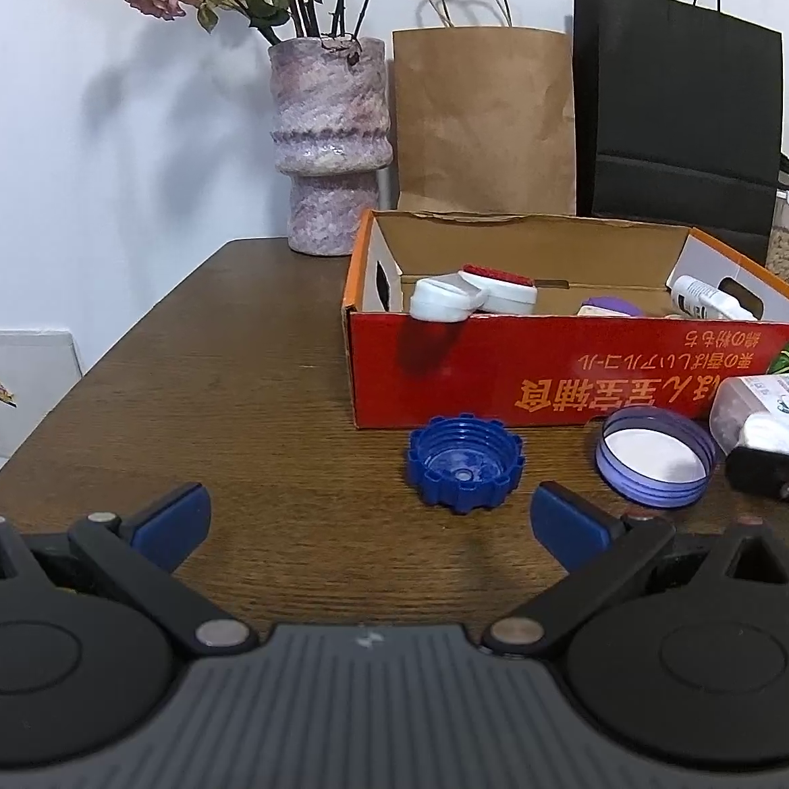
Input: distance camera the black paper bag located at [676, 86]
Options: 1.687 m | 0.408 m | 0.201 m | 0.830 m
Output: 0.408 m
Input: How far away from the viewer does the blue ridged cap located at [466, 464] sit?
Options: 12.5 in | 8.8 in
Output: 8.8 in
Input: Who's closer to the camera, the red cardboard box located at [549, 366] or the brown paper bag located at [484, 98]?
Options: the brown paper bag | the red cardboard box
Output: the red cardboard box
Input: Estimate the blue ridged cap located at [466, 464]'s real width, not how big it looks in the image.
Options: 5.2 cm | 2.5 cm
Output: 5.2 cm
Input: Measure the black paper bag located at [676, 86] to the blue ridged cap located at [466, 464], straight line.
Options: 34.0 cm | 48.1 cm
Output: 48.1 cm
